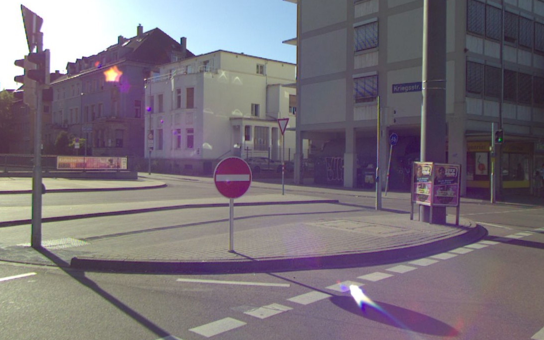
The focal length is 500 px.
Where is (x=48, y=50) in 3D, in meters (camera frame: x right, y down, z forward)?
(-3.61, -1.86, 7.56)

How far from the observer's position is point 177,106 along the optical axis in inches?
1842

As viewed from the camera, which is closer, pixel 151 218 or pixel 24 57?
pixel 24 57

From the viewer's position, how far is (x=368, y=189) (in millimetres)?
28636

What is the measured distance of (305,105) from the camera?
3471 centimetres

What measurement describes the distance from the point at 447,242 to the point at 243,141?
37.7m

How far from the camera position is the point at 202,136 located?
44.9 metres

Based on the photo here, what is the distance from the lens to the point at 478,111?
27.0 meters

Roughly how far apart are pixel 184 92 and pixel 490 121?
88.5ft

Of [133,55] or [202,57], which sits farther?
[133,55]

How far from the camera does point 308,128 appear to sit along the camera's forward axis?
3512 centimetres

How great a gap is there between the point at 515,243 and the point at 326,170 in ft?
86.7

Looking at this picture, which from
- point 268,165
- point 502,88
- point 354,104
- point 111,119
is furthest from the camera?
point 111,119

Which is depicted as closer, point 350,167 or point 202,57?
point 350,167

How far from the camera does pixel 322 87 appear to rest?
110 ft

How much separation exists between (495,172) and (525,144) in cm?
774

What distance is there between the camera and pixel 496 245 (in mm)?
9019

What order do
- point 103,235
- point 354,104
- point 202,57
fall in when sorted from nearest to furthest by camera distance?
1. point 103,235
2. point 354,104
3. point 202,57

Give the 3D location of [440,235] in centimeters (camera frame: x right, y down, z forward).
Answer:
(284, 108, 909)

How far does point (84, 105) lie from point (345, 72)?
4724cm

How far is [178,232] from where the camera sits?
30.1 feet

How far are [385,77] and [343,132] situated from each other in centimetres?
770

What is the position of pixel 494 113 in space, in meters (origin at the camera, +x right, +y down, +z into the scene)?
(11.53, -2.91, 28.04)
